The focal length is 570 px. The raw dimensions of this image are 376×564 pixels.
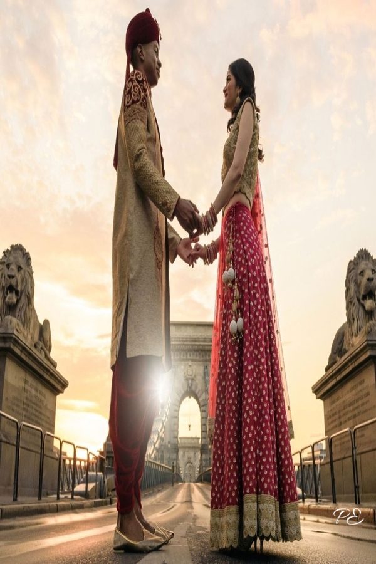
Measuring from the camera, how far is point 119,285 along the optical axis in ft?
8.56

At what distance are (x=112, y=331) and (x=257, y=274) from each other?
2.49ft

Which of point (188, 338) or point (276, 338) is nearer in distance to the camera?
point (276, 338)

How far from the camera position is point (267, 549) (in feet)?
7.83

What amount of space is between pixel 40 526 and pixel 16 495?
2.53 m

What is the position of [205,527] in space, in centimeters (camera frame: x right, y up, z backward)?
(11, -154, -359)

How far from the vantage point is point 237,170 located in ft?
9.12

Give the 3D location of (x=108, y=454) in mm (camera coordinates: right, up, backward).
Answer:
(-1716, -3737, -12391)

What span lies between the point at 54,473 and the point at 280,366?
9.95m

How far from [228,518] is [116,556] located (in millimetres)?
489

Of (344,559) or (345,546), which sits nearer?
(344,559)

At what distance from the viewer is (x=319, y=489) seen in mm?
11664

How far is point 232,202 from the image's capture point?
2885 millimetres

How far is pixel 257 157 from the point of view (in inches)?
118

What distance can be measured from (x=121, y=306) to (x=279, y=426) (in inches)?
35.4

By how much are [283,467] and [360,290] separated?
298 inches

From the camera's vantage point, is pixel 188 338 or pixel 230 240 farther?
pixel 188 338

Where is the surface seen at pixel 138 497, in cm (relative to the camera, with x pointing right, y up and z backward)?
(-22, -97, -257)

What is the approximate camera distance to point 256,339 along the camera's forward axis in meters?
2.65

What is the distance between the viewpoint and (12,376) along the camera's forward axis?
8.94 meters

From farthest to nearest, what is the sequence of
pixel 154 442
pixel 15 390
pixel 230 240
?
pixel 154 442
pixel 15 390
pixel 230 240

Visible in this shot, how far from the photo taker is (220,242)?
3072 millimetres

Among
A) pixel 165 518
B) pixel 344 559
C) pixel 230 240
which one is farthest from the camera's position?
pixel 165 518
